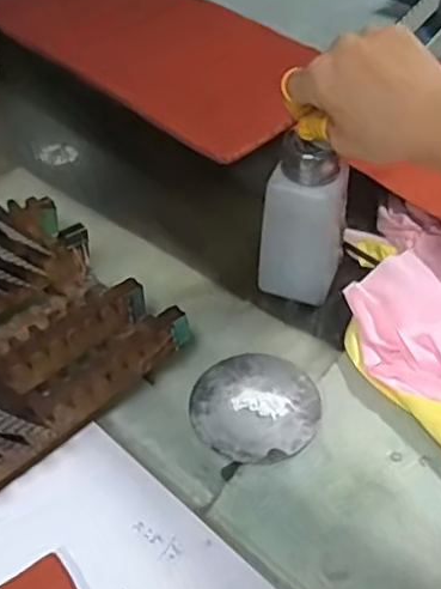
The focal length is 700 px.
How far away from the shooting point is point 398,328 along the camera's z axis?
18.78 inches

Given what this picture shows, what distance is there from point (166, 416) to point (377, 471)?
0.14m

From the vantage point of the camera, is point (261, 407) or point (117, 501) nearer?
point (117, 501)

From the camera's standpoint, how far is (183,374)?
50.0 cm

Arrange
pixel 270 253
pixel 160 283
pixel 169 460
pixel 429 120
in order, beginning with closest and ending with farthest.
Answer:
pixel 429 120 → pixel 169 460 → pixel 270 253 → pixel 160 283

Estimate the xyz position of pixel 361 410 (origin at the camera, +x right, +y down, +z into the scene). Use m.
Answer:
(0.096, 0.078, 0.465)

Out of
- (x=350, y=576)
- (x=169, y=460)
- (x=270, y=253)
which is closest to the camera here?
(x=350, y=576)

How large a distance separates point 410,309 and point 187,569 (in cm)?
23.0

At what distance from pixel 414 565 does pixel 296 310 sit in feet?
0.68

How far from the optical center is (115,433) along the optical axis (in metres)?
0.46

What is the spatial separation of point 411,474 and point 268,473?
9.1 cm

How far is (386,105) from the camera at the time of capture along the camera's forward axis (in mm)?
360

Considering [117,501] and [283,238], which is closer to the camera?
[117,501]

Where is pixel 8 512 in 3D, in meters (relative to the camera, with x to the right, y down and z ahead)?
(-0.123, 0.127, 0.415)

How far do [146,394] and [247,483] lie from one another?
0.10 m

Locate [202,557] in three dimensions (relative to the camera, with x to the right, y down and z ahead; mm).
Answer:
(-10, 147, 390)

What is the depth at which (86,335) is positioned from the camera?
1.505ft

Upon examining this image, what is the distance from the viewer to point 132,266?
0.58m

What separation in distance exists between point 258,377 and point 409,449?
0.364 feet

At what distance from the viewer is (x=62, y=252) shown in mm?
509

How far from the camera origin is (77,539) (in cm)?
40.0

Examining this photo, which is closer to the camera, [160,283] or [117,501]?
[117,501]

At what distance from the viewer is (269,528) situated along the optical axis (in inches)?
16.07
